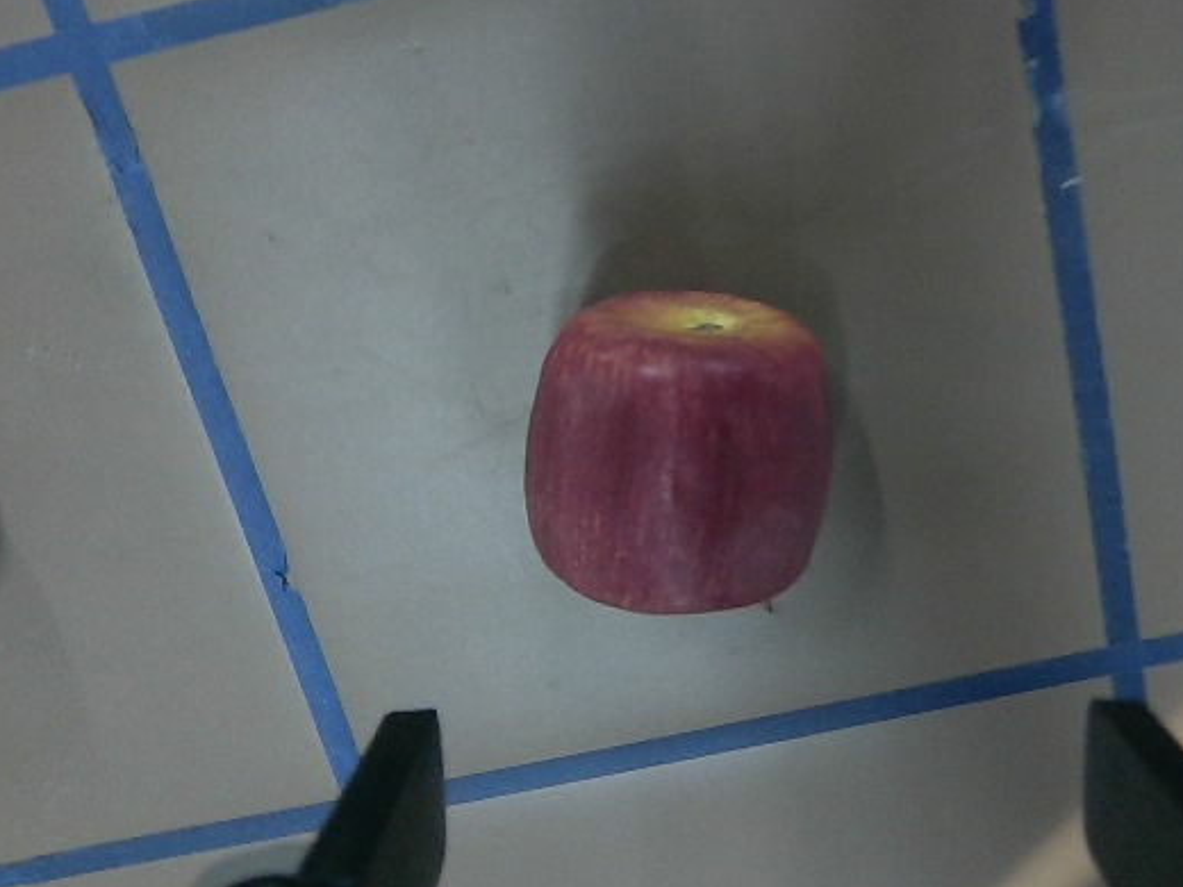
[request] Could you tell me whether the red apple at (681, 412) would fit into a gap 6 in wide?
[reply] yep
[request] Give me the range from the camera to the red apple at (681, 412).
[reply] around 226 mm
